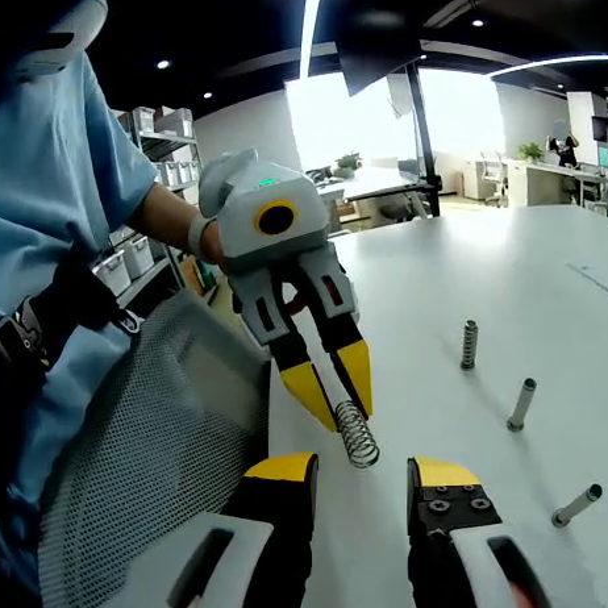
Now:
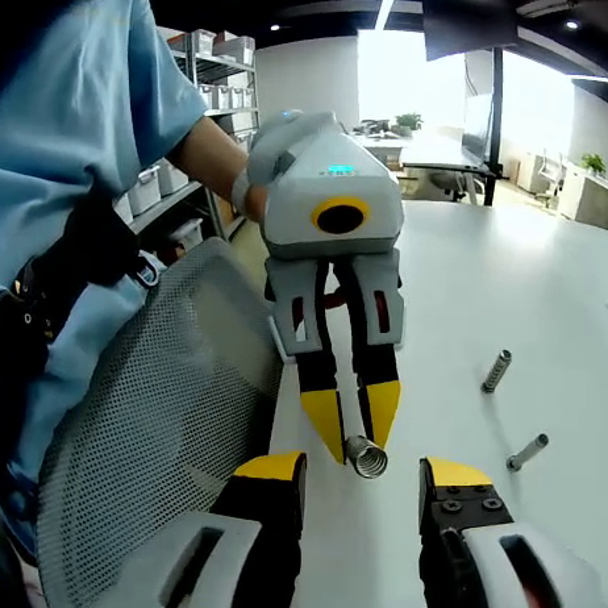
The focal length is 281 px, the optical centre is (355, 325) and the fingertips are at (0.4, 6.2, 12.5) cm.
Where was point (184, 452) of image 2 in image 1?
[184, 485]
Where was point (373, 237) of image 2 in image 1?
[308, 232]
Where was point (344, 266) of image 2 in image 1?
[292, 264]
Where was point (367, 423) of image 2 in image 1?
[349, 387]
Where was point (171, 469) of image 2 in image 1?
[173, 501]
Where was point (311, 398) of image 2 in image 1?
[291, 374]
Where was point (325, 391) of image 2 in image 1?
[302, 365]
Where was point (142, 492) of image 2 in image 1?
[146, 521]
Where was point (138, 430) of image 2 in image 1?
[136, 464]
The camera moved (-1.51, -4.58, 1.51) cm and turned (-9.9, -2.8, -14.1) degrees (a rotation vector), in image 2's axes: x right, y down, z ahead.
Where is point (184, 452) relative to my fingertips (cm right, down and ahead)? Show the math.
Match in image 1: (184, 485)
Lens distortion: noticeable, but triangulation still works here
Corrected for the turn = (184, 485) rotated by (9.9, 2.8, 14.1) degrees = (188, 384)
Shift in y = 384 - 452 = -68 px
Pixels from centre = 384 - 325 = 59 px
Depth = (focal length * move down - pixels from centre * move ahead) / shift = (281 * (-4.58) - 59 * 1.51) / (-68) = (-1286.98 - 89.09) / (-68) = -1376.07 / (-68) = 20.2 cm
Right of the camera ≈ -15.5 cm
Down from the camera ≈ 11.5 cm
From the fingertips = (right, down, depth) - fingertips = (-15.5, 11.5, 20.2) - (0.4, 6.2, 12.5) = (-15.9, 5.3, 7.7) cm
Is that point where the fingertips would close? no
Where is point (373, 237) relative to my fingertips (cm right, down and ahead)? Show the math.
Match in image 1: (308, 232)
Lens distortion: small
Corrected for the turn = (308, 232) rotated by (9.9, 2.8, 14.1) degrees = (351, 167)
Shift in y = 167 - 237 = -70 px
Pixels from centre = 167 - 325 = -158 px
Depth = (focal length * move down - pixels from centre * move ahead) / shift = (281 * (-4.58) - (-158) * 1.51) / (-70) = (-1286.98 - (-238.58)) / (-70) = -1048.4 / (-70) = 15.0 cm
Right of the camera ≈ 1.0 cm
Down from the camera ≈ -4.9 cm
From the fingertips = (right, down, depth) - fingertips = (1.0, -4.9, 15.0) - (0.4, 6.2, 12.5) = (0.6, -11.1, 2.5) cm
Is that point where the fingertips would close? no
